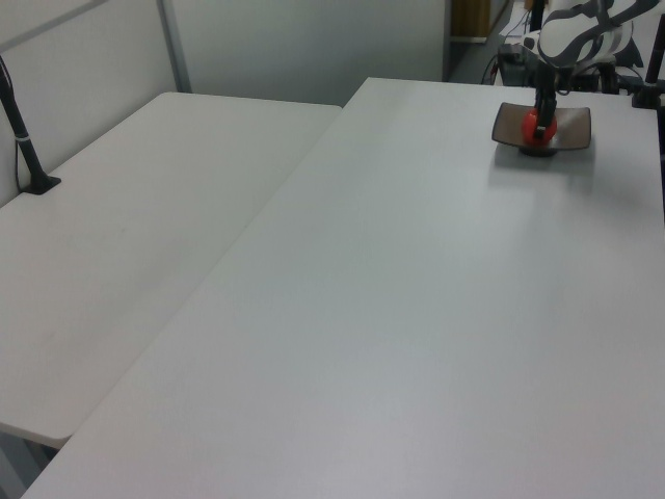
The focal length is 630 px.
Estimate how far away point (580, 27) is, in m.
1.129
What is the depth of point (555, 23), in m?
1.168
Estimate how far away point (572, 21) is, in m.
1.140
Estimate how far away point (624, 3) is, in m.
1.050
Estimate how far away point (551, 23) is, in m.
1.177
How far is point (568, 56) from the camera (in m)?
1.175
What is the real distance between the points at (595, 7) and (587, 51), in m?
0.101
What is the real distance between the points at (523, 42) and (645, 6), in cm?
36.1
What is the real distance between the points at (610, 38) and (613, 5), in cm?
12.8
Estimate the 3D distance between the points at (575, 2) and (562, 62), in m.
0.137
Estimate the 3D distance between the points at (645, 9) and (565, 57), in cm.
16.5
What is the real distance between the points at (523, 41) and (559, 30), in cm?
22.0
